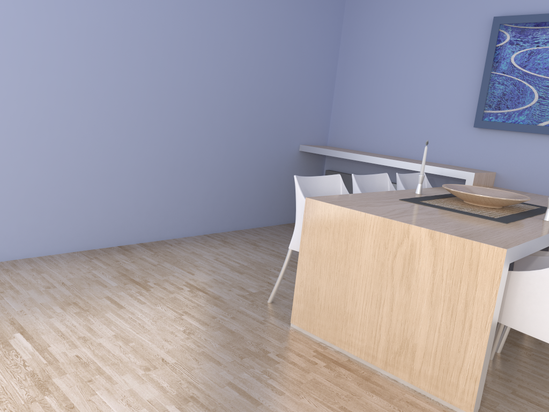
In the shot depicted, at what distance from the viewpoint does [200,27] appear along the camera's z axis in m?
3.78

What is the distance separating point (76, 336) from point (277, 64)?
311cm

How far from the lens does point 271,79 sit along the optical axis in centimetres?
445

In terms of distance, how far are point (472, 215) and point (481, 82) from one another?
2.03m

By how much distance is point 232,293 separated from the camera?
2.97m

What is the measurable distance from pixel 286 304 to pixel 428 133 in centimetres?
243

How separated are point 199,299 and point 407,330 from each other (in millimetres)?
1263

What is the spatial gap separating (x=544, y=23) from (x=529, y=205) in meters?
1.57

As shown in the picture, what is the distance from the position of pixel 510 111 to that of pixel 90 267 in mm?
3425

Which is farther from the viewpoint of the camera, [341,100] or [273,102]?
[341,100]

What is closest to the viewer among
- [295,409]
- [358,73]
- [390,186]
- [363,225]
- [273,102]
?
[295,409]

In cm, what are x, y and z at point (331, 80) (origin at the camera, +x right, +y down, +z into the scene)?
(60, -134, 507)

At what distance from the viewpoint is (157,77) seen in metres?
3.60

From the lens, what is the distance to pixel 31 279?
2.85 m

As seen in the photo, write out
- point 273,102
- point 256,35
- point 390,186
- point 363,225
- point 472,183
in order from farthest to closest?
point 273,102, point 256,35, point 472,183, point 390,186, point 363,225

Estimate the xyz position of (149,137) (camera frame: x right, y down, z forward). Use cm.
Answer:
(-96, -53, 366)

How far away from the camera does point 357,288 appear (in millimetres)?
2274

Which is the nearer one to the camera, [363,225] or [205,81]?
[363,225]

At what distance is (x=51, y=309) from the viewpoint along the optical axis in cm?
248

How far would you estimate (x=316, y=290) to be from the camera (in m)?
2.45

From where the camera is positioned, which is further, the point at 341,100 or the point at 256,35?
the point at 341,100

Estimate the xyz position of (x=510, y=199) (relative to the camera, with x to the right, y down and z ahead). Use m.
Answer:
(1.30, -0.04, 2.63)

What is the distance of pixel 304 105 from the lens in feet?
15.9
